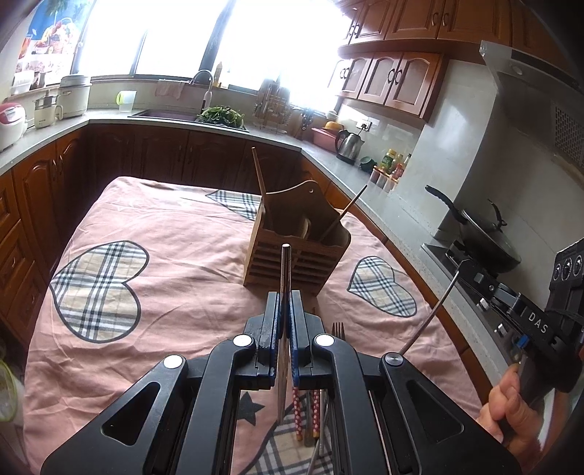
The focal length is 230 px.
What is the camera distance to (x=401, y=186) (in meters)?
1.014

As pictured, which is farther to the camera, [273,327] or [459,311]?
[459,311]

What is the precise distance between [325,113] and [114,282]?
2.149 metres

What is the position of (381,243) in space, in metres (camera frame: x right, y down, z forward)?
(0.326, 0.012, 0.679)

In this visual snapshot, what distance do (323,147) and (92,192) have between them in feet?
5.930

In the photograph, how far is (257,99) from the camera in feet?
4.781

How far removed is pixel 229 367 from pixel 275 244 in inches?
10.75

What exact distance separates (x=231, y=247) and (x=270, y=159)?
3.539 feet

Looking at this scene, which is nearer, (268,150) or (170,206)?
(170,206)

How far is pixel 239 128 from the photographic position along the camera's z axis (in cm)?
128.1

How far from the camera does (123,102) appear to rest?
1.084 meters

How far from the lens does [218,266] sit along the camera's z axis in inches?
15.28

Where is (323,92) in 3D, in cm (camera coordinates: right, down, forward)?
(38.3, -131.5, 167.7)

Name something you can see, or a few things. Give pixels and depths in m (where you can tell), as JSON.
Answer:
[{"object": "wooden utensil holder", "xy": [298, 249], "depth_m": 0.344}, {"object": "fork", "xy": [338, 331]}, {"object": "stove", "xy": [437, 254], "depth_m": 0.627}, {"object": "sink", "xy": [164, 115]}, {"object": "metal chopstick", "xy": [285, 278], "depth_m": 0.135}]

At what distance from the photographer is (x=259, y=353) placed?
0.075m

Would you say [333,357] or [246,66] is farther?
[246,66]

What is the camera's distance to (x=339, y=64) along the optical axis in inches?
57.29

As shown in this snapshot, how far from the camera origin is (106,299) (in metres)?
0.244
